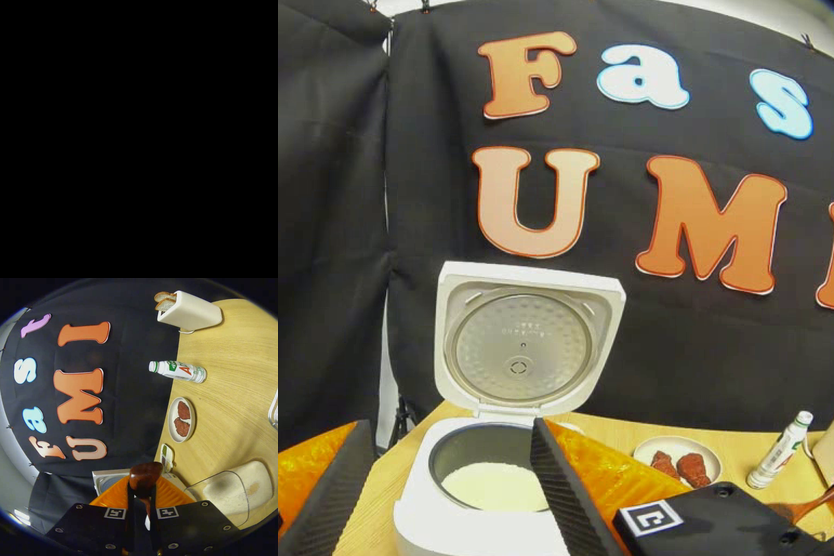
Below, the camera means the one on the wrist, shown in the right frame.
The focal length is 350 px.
(1) Is the plate at (678, 460) more remote from the camera than the spot at (721, 157)?
Solution: no
(2) Is the spot at (355, 455) more remote from the camera than the spot at (641, 77)?
Solution: no
(3) Is the spot at (528, 220) more remote from the camera than the spot at (699, 242)?
Solution: yes
